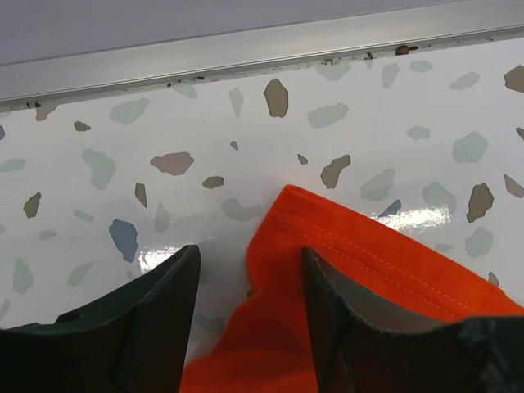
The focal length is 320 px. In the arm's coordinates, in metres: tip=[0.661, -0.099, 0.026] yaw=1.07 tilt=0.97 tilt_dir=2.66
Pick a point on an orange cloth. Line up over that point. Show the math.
Orange cloth: pixel (263, 352)
Spot straight below the gripper: (250, 251)
Gap right in the picture ≈ 0.007 m
Gap up in the picture ≈ -0.046 m
Picture right, in the arm's axes = (cos(yaw), sin(yaw)) = (cos(1.07), sin(1.07)) = (0.480, 0.877)
Picture up, in the arm's axes = (-sin(yaw), cos(yaw)) = (-0.877, 0.480)
Move = gap right * picture right + gap up * picture up = 0.007 * (0.480, 0.877) + (-0.046) * (-0.877, 0.480) = (0.044, -0.016) m
New position = tip + move = (0.661, -0.099) + (0.044, -0.016) = (0.705, -0.115) m
Distance to move = sqrt(0.044^2 + (-0.016)^2) = 0.047 m
Lined up before moving (within 0.02 m)? 0.047 >= 0.02, so no
